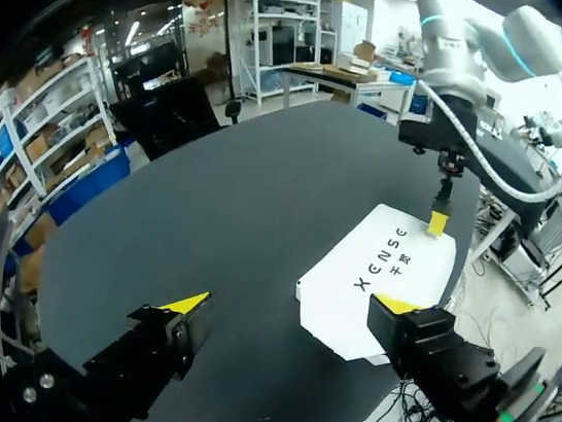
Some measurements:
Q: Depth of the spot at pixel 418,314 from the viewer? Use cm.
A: 6.6cm
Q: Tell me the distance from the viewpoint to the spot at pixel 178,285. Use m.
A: 0.282m
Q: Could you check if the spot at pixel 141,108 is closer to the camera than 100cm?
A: yes
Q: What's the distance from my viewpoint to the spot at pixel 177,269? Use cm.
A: 30.1cm
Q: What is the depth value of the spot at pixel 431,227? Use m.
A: 0.241m
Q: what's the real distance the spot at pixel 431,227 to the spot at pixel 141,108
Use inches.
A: 38.8in
